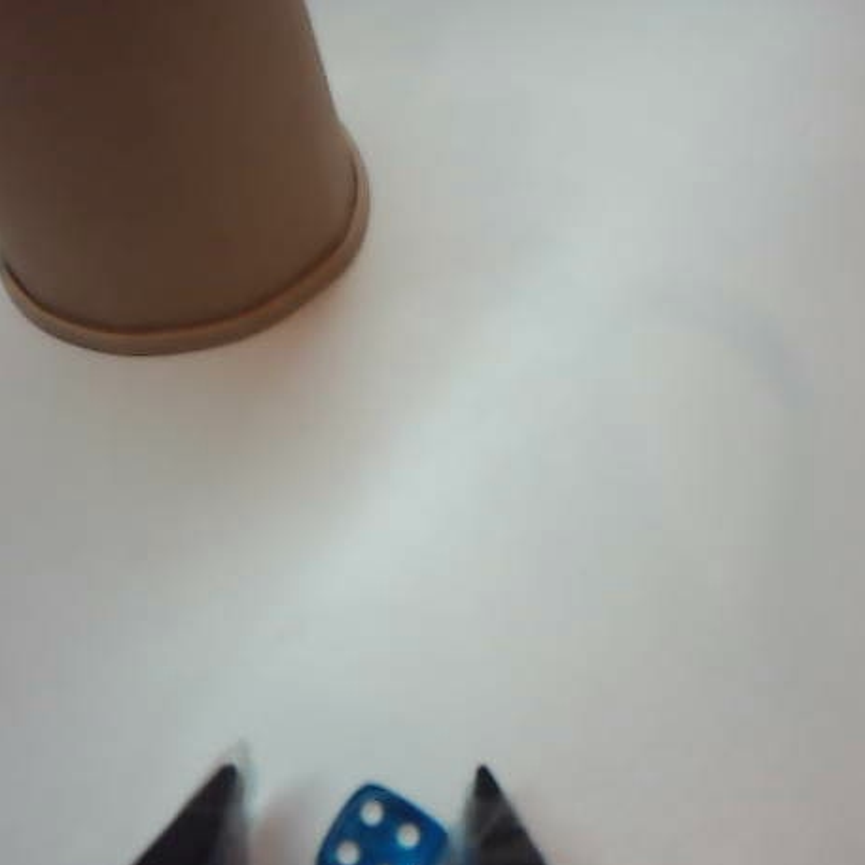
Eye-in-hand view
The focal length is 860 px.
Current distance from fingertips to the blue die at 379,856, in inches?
~0.3 inches.

